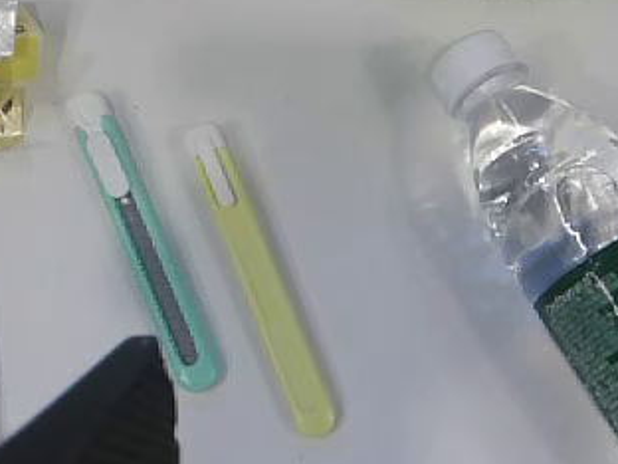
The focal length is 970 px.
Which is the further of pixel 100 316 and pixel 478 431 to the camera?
pixel 100 316

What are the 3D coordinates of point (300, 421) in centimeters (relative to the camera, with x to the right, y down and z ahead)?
(-0.3, 6.7, 35.7)

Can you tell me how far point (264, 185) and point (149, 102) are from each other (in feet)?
0.203

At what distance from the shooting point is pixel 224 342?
37.6cm

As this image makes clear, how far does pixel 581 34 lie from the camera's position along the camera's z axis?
0.384m

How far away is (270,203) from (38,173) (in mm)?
96

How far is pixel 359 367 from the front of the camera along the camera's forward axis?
1.196 ft

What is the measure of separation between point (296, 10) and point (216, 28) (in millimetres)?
34

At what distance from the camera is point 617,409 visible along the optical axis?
30.4 cm

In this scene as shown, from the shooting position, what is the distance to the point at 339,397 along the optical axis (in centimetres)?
36.3

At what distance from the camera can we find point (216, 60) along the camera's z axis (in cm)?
40.8

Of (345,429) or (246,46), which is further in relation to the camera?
(246,46)

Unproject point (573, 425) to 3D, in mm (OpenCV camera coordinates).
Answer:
(94, 69, 346)

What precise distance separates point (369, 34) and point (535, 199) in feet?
0.383

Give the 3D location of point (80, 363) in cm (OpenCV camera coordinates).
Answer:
(-8.5, 4.9, 38.3)

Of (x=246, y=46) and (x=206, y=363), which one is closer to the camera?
(x=206, y=363)

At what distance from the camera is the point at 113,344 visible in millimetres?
383

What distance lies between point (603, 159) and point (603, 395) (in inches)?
3.04

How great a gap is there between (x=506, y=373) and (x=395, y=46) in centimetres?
14.0

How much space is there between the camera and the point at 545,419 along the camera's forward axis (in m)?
0.348

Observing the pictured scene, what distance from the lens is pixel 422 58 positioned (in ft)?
1.289
